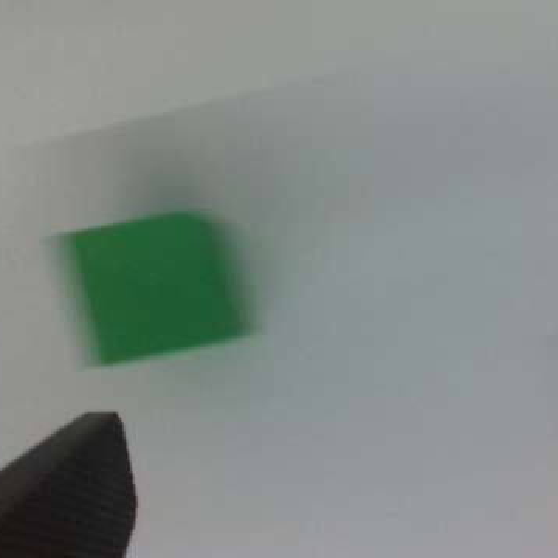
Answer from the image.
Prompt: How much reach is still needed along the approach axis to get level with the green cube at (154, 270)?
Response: That'd be 0.135 metres.

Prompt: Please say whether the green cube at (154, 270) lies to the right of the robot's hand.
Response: No

